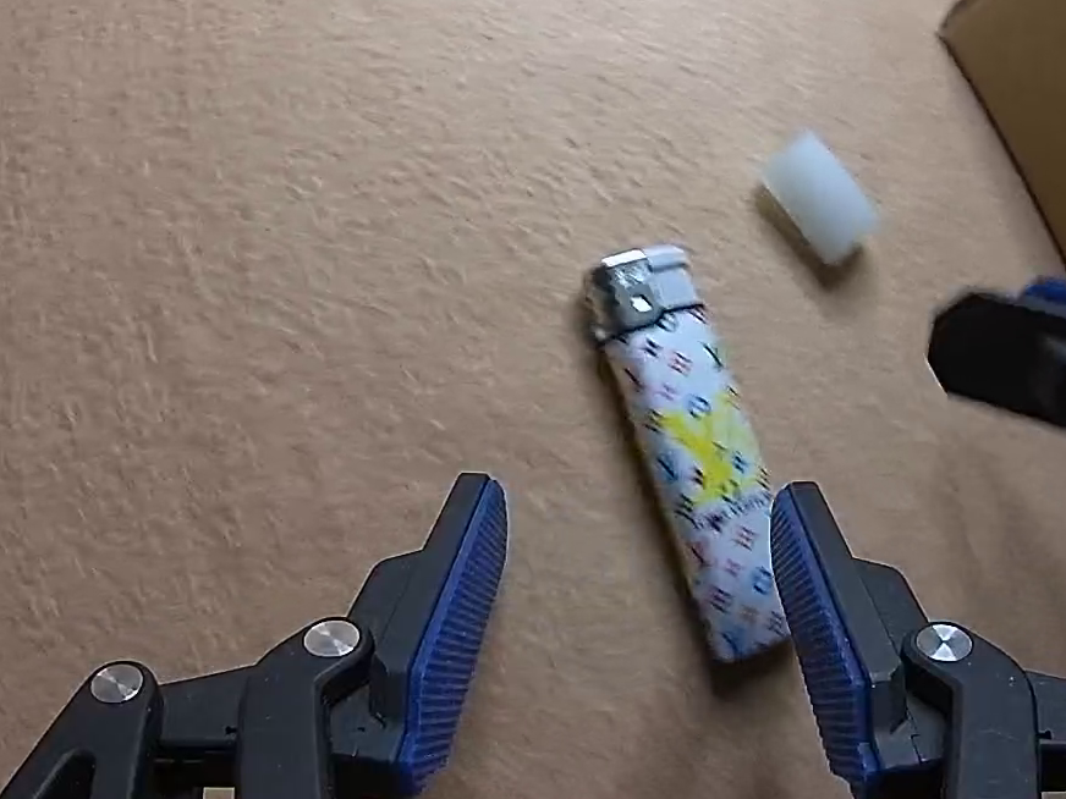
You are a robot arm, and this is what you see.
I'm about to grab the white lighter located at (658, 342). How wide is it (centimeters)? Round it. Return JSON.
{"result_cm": 2}
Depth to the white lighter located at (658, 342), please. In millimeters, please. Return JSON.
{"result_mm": 146}
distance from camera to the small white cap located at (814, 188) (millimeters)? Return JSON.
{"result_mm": 180}
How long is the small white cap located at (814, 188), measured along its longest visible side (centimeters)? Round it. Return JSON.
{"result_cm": 3}
